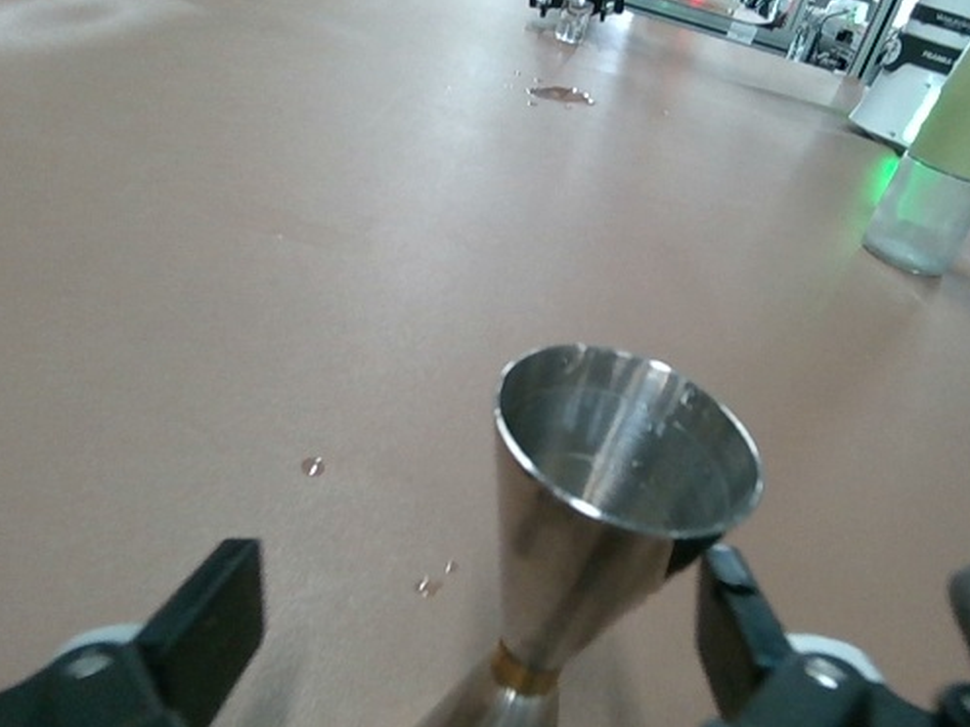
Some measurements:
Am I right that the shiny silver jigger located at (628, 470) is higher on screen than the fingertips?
yes
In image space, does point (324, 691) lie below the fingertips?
yes
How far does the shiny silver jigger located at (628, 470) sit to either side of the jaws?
right 0.030 meters
